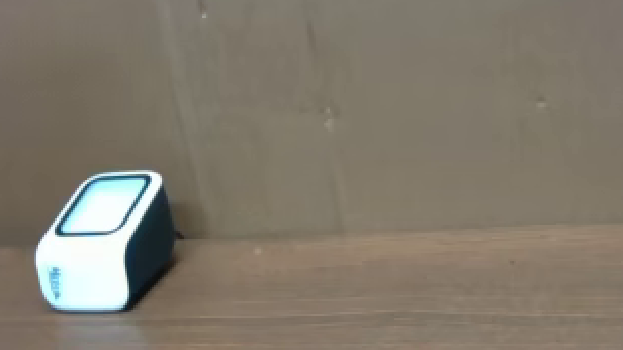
**For my lab report, what is the width of the white barcode scanner at pixel [104, 255]?
[1] 0.06 metres
[2] 0.11 metres
[3] 0.24 metres**
[2] 0.11 metres

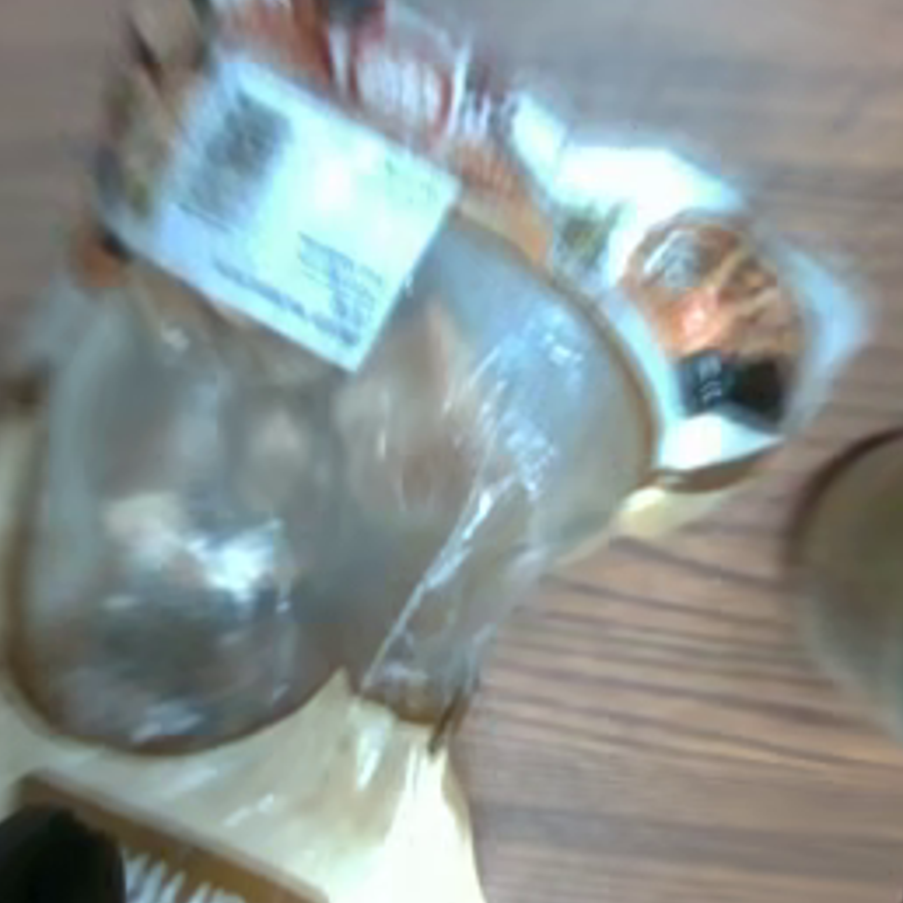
**For my lab report, what is the width of the label at pixel [299, 211]?
[1] 0.03 metres
[2] 0.05 metres**
[2] 0.05 metres

